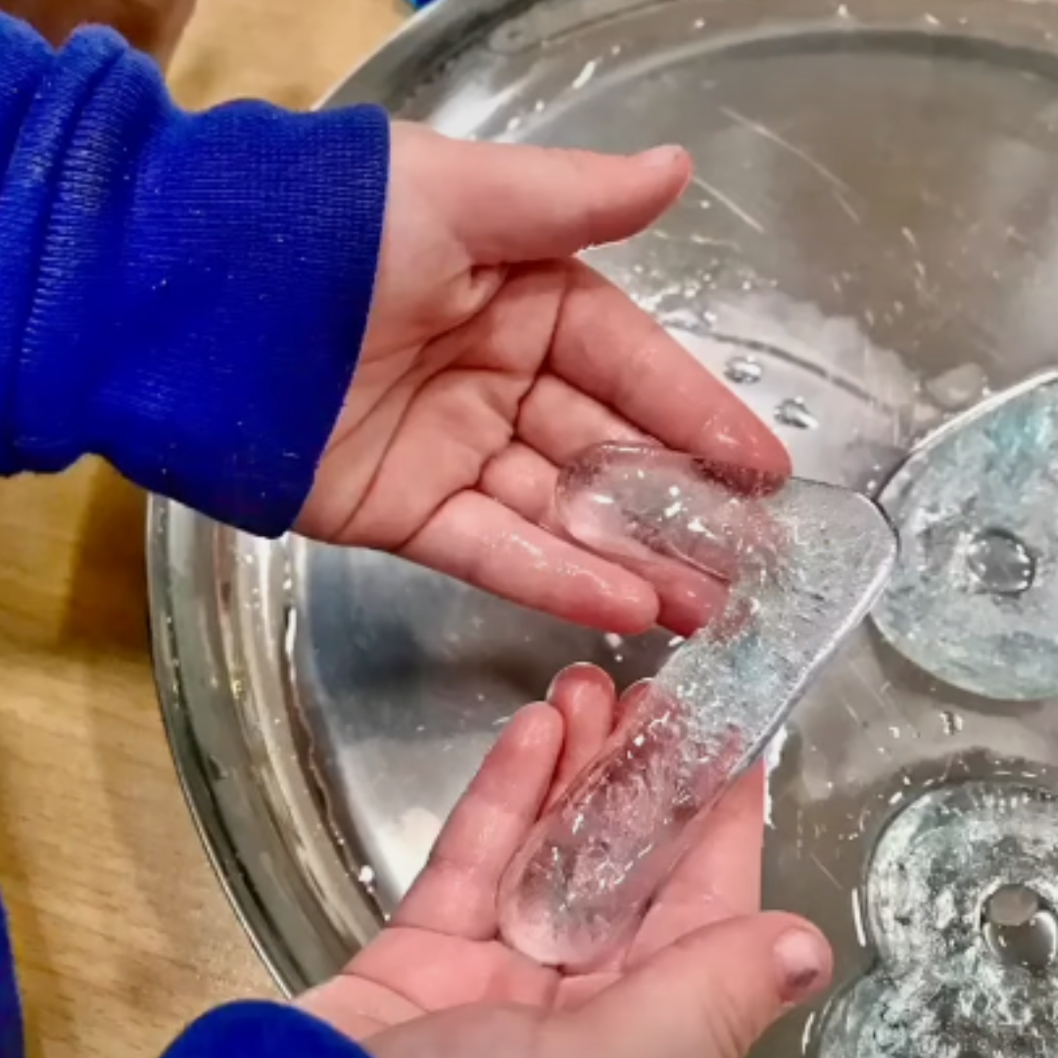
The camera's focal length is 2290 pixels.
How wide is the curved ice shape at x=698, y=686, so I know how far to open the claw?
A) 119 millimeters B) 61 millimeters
B
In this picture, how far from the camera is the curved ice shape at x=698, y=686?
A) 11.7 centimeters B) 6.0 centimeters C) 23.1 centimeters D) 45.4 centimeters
D
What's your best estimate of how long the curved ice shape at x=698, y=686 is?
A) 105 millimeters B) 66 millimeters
A
